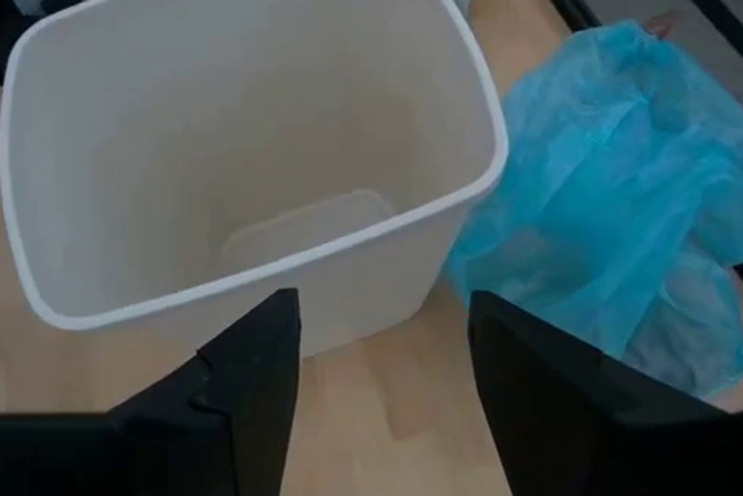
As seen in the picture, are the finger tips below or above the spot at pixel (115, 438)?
The finger tips appear above the spot at pixel (115, 438) in the picture.
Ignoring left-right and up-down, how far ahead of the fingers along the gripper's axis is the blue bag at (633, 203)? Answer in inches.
Around 7.8 inches forward.
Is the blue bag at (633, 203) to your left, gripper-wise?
No.
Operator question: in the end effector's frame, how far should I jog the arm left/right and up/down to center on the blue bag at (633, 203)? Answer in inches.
The gripper should go 6.8 inches right and 1.5 inches down.
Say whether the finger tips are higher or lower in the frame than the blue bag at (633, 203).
The finger tips are lower in the frame.
